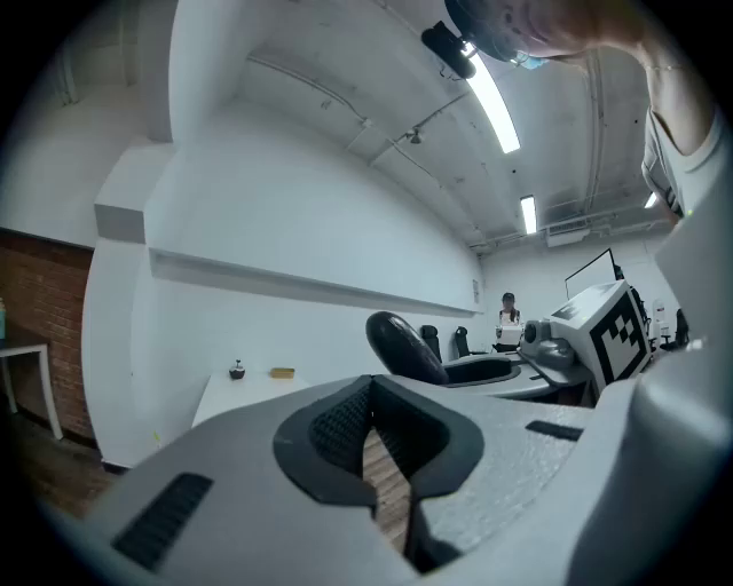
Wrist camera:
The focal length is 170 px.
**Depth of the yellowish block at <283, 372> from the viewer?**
The yellowish block at <283, 372> sits about 1.1m away.

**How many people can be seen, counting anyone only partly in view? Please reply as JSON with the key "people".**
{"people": 2}

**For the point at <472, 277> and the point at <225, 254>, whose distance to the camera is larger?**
The point at <472, 277> is the farther one.

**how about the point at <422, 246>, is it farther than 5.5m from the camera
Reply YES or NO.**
NO

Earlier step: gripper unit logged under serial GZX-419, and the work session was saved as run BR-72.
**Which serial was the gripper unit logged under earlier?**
Serial GZX-419

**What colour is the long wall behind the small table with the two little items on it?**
The long wall is white.

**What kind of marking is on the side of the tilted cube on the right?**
It has a black-and-white square pattern that looks like a fiducial marker.

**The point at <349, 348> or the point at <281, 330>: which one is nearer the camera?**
The closer one is the point at <281, 330>.

